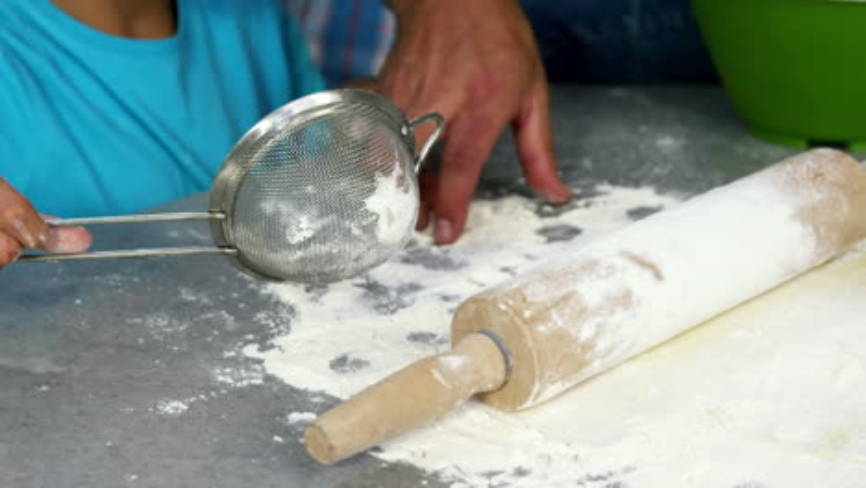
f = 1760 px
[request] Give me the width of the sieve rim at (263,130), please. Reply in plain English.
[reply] Best guess: 11.5 centimetres.
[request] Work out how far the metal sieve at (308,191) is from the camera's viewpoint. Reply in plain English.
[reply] About 101.2 centimetres from the camera.
